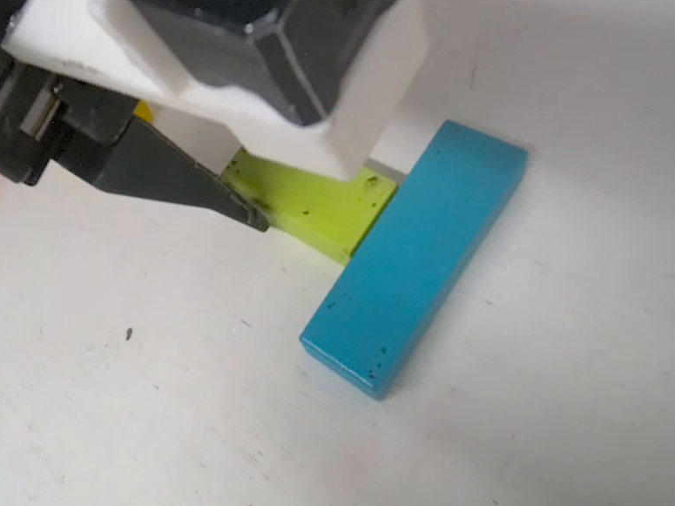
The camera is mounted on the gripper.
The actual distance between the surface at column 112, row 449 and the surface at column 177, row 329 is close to 47 millimetres.
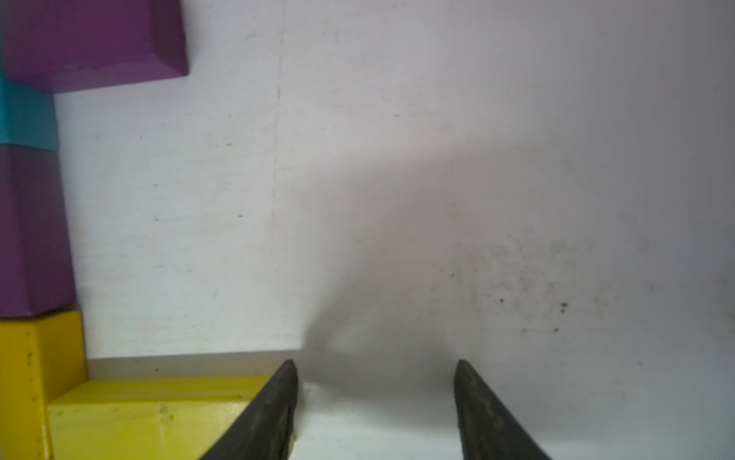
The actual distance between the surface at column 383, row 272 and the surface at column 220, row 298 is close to 65 millimetres.
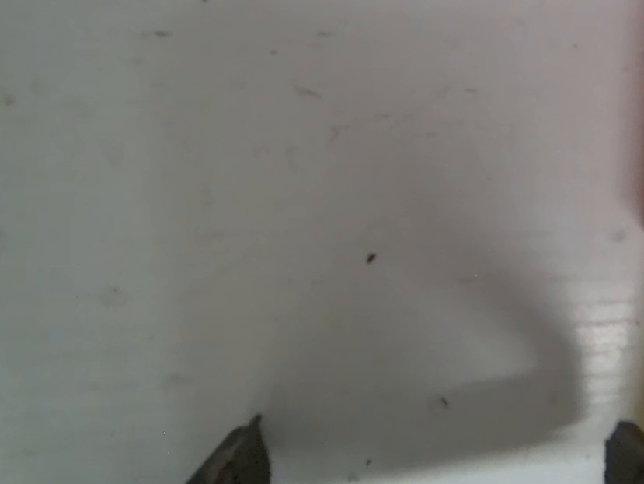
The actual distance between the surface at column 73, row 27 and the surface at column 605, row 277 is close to 94 millimetres.
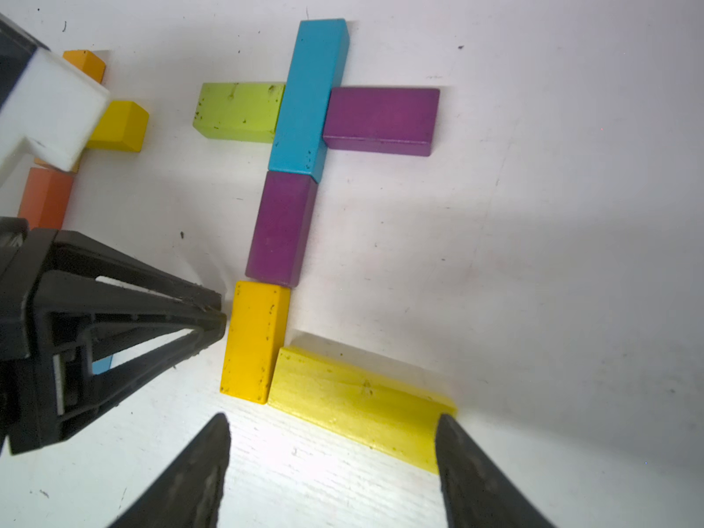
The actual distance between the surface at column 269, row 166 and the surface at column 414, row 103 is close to 84 millimetres.
